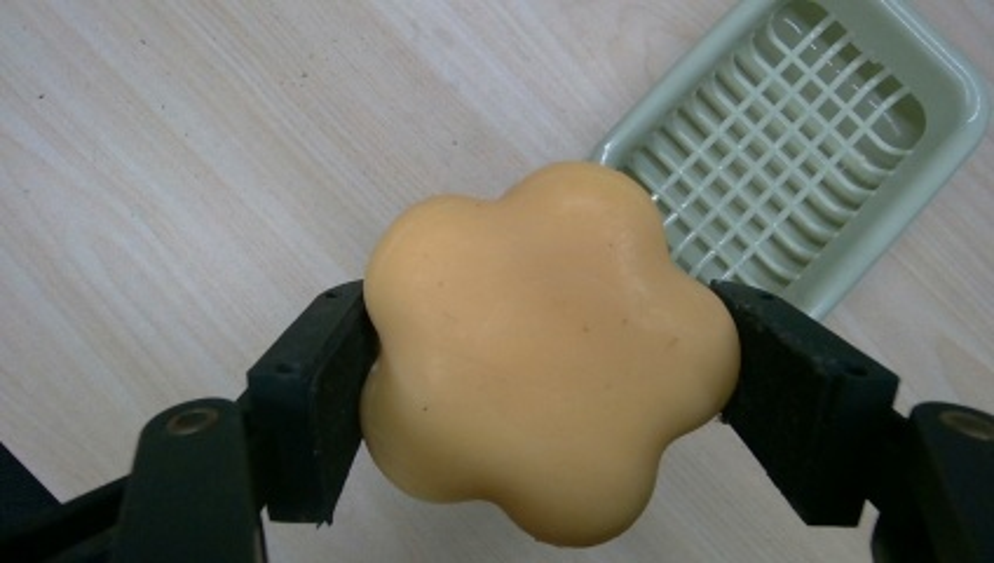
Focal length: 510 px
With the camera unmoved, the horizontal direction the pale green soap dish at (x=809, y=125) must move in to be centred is left.
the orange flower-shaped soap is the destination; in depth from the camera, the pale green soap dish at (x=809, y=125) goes closer
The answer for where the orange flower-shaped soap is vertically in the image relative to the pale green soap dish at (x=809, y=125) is down.
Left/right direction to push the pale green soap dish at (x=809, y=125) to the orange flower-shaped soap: left.
